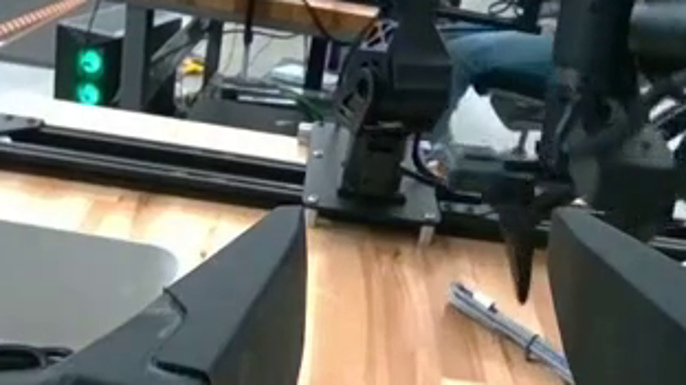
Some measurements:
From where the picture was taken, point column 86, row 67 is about 7.7 feet away.
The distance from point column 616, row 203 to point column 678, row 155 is 0.2 feet.
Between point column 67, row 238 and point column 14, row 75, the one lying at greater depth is point column 14, row 75.
